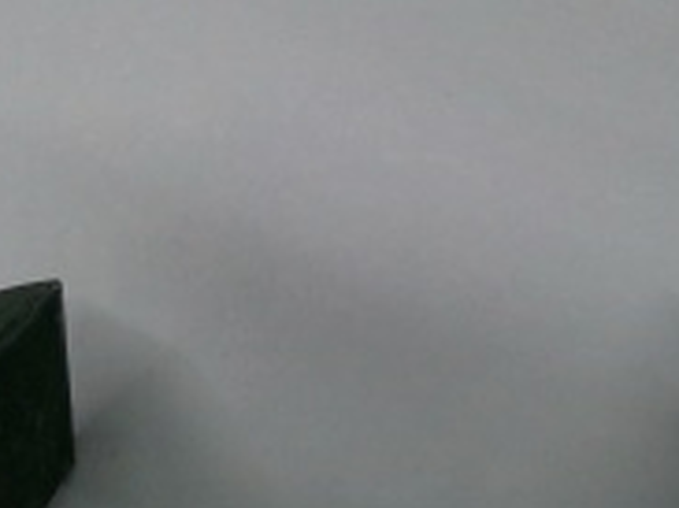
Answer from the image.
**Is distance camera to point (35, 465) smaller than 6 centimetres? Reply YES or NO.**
NO

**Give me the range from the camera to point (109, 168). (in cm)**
11.9

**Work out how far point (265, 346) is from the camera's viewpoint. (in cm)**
10.5

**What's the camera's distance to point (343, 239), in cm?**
11.3

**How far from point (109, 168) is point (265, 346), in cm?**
3.7

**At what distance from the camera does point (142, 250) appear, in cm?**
11.2

